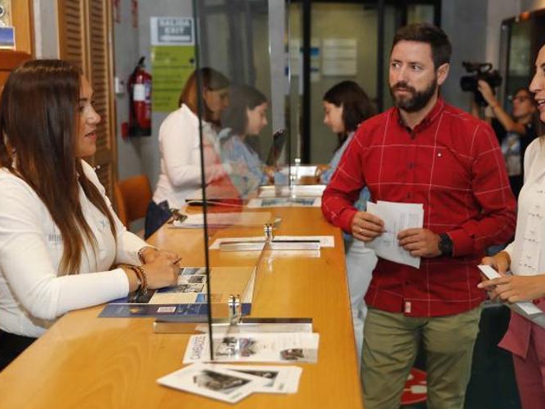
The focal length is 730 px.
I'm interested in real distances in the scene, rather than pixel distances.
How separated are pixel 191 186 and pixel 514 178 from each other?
2807mm

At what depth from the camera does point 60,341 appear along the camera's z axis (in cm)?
172

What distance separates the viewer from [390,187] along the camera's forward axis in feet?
7.99

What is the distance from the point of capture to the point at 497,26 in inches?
275

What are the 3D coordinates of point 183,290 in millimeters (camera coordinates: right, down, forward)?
(-250, 242, 2069)

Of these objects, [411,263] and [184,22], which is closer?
[411,263]

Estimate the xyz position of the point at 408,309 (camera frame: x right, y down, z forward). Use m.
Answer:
(0.45, 0.35, 2.40)

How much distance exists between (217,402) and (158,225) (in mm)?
2257

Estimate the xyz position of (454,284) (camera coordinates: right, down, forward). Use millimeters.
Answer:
(605, 266, 2396)

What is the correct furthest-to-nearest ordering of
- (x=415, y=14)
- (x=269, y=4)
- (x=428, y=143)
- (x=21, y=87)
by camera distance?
(x=415, y=14) > (x=269, y=4) > (x=428, y=143) > (x=21, y=87)

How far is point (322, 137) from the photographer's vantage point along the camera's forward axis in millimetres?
7628

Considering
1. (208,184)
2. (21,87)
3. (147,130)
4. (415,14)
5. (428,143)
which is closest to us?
(208,184)

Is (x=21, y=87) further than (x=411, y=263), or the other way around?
(x=411, y=263)

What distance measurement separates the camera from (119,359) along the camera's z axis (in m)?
1.61

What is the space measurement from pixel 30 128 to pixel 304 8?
5.77 metres

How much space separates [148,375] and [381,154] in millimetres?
1245

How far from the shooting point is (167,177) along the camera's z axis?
366 centimetres

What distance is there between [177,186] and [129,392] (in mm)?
2182

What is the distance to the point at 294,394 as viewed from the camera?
1395 millimetres

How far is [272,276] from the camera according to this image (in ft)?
7.34

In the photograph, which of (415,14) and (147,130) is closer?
(147,130)

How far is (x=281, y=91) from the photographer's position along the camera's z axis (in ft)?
11.8

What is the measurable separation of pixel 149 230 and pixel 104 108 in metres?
1.55
